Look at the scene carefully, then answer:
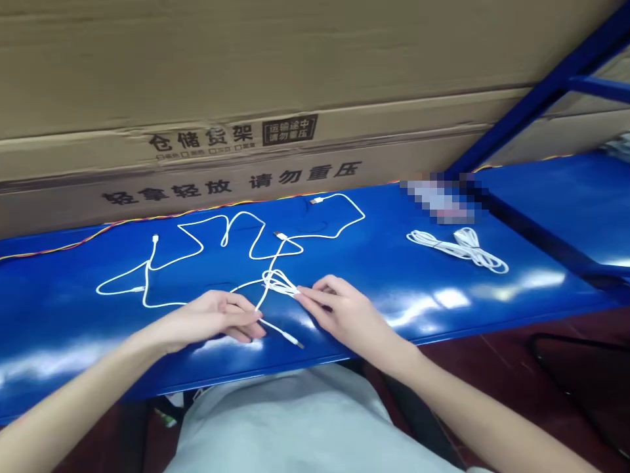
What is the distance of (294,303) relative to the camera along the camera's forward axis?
0.33m

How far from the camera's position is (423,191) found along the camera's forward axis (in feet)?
1.78

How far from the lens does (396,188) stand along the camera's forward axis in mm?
563

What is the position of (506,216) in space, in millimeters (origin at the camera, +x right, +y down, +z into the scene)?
(395, -57, 587)

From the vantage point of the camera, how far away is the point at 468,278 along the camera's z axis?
0.43m

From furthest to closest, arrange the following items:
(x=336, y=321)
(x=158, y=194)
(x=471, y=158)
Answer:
(x=471, y=158) > (x=158, y=194) > (x=336, y=321)

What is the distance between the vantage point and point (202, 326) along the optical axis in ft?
0.68

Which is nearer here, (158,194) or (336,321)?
(336,321)

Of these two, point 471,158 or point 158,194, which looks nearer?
point 158,194

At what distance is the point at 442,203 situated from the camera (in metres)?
0.53

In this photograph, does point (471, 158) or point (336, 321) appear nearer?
point (336, 321)

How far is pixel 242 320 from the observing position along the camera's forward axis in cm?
25.2

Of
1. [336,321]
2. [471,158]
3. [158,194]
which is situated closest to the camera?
[336,321]

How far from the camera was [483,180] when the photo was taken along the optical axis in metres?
0.61

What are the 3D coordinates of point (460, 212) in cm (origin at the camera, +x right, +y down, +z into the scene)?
(27.4, -6.3, 51.1)

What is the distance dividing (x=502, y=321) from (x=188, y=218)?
569 mm

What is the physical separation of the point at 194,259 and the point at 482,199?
0.67 m

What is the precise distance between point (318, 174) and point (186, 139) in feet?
0.87

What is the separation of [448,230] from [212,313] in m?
0.48

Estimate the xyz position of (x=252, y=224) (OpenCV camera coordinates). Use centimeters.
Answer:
(-13.0, -3.4, 41.1)

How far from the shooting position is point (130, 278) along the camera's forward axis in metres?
0.30

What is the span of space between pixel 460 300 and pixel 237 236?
1.278ft

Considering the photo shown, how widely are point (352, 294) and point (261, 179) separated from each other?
12.01 inches
